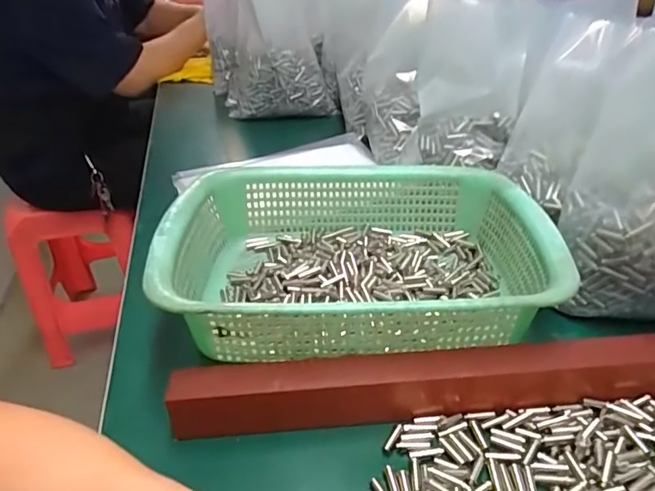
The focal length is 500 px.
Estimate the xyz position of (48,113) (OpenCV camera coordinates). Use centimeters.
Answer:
(-59.2, -27.9, 111.9)

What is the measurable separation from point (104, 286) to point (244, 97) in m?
1.197

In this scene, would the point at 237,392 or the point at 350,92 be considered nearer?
the point at 237,392

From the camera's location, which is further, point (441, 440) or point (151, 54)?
point (151, 54)

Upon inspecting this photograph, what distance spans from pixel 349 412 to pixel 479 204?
10.10 inches

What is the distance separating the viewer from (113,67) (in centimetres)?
107.3

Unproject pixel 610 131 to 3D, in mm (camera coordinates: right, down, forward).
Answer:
(234, -94, 407)

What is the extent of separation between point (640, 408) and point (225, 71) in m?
0.893

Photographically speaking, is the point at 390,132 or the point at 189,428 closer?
the point at 189,428

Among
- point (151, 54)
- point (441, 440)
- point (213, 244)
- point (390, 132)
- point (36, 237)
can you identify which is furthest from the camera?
point (36, 237)

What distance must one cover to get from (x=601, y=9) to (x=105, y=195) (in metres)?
1.065

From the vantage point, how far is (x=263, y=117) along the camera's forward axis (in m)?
0.863

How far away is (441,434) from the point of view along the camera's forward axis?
12.26 inches

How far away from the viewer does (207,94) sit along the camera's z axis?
1051 mm

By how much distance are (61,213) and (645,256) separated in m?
1.296

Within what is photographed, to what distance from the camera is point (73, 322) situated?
147.2 cm

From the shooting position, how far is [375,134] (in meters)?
0.677

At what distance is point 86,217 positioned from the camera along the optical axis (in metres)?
1.298

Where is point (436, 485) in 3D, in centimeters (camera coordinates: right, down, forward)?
(6.2, 13.6, 28.0)

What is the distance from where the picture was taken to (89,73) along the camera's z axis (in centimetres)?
106.2

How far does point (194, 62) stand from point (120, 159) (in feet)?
0.963

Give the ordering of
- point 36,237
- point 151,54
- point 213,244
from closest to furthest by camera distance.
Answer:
point 213,244 → point 151,54 → point 36,237

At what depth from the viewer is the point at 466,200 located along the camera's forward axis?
492 millimetres
